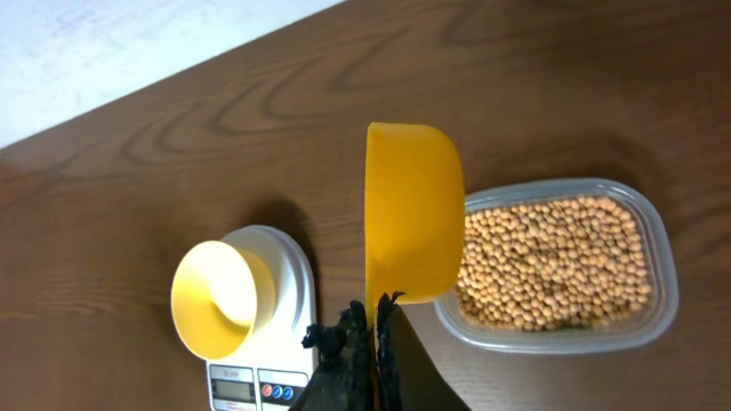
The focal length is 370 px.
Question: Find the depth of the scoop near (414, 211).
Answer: ~10.2 centimetres

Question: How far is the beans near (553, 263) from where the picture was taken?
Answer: ~27.3 centimetres

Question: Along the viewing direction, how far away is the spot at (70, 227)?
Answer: ~64.0 centimetres

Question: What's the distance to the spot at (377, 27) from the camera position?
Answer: ~43.0 centimetres

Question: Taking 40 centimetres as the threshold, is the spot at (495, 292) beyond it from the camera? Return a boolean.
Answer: false

